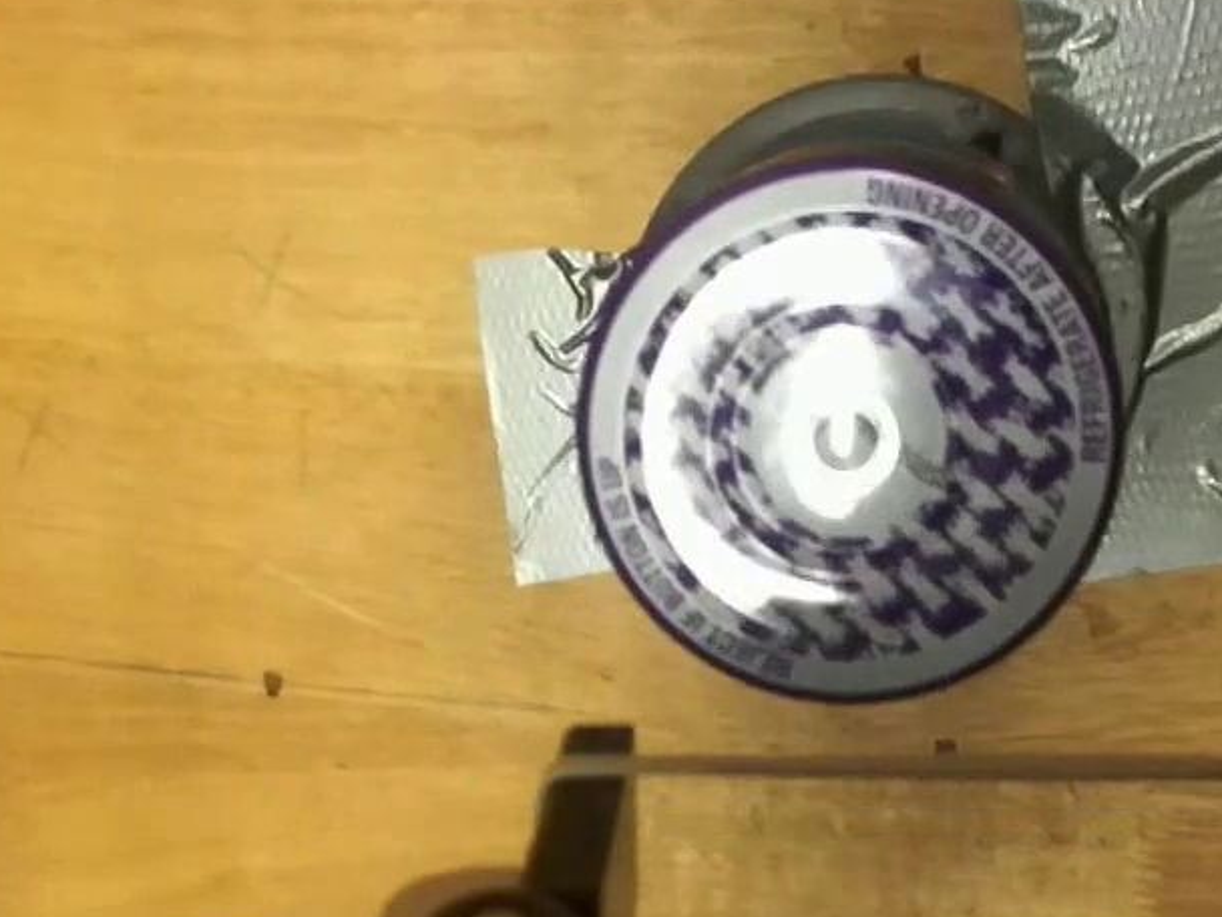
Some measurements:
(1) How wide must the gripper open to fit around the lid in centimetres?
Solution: 6.2
